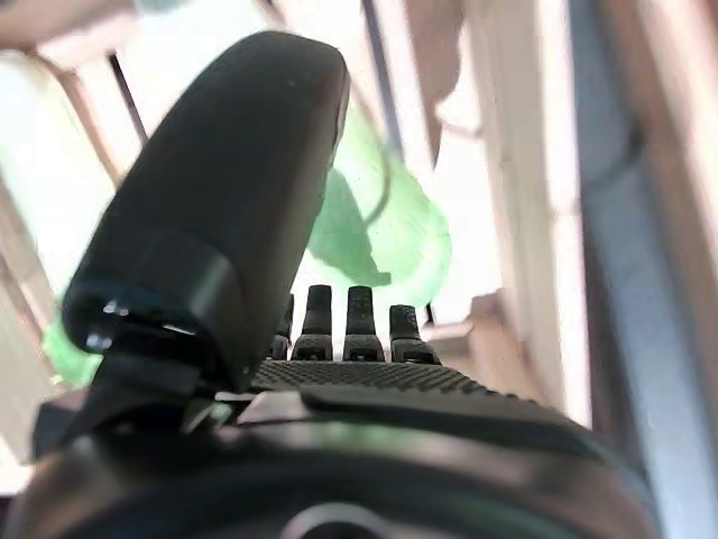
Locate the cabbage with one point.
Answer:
(380, 237)

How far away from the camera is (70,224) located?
31.0 cm
